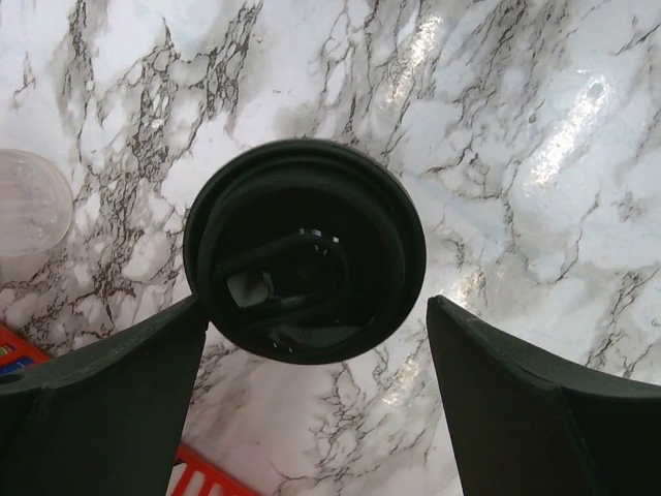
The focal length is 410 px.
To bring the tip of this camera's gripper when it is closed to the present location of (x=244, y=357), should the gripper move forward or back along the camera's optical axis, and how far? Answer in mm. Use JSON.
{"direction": "forward", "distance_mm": 115}

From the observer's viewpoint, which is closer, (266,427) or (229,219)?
(229,219)

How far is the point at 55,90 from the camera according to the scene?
0.25 metres

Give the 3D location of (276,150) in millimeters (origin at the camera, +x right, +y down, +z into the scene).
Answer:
(-20, -35, 139)

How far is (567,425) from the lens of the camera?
6.1cm

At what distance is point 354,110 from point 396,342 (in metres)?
0.14

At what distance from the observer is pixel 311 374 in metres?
0.26

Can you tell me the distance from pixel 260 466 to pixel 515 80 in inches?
11.43

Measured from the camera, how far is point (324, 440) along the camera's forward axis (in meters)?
0.27

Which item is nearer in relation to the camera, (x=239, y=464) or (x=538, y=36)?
(x=538, y=36)

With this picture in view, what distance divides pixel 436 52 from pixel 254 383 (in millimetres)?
229

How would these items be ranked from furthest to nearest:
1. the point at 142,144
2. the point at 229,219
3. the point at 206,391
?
the point at 206,391 > the point at 142,144 > the point at 229,219

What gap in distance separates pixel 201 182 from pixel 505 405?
21.4 centimetres

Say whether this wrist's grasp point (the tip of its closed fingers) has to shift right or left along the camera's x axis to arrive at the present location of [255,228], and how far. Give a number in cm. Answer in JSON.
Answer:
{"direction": "left", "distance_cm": 2.0}

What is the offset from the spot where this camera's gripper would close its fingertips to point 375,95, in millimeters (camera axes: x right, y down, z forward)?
(30, -107, 78)

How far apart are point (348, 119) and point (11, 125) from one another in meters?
0.21

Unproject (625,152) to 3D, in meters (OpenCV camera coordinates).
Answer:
(0.160, -0.055, 0.219)

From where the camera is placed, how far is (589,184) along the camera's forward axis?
22.3 centimetres

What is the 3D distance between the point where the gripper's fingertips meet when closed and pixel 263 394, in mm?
146

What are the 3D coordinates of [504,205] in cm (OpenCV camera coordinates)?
(9.8, -2.7, 23.0)

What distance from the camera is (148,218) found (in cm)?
25.4

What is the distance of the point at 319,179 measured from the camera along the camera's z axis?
0.14 meters

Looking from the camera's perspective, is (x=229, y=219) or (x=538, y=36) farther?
(x=538, y=36)

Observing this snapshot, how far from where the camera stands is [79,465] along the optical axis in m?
0.07

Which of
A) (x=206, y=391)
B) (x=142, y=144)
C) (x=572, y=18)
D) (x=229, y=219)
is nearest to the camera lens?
(x=229, y=219)

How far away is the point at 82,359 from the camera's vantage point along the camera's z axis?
0.09 meters
